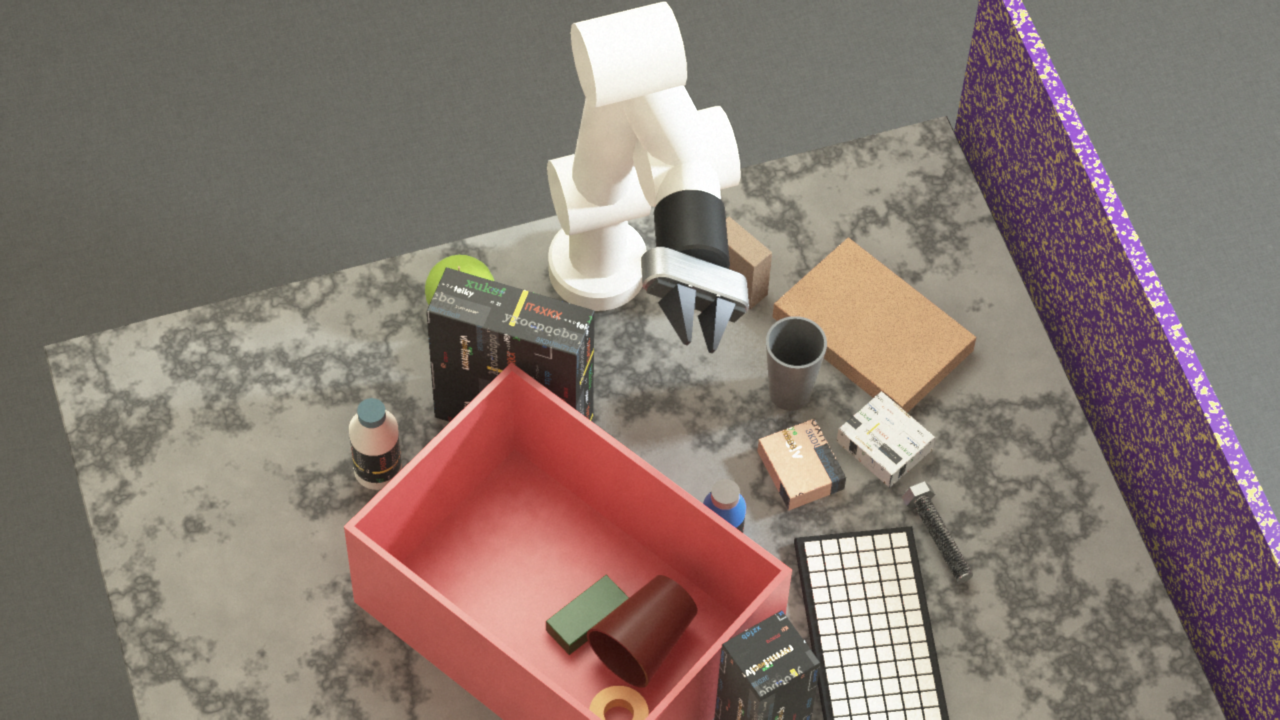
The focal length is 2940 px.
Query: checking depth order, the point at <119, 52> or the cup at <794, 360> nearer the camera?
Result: The cup at <794, 360>.
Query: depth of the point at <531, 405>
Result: 3.14 meters.
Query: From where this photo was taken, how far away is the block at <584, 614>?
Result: 3.13 meters.
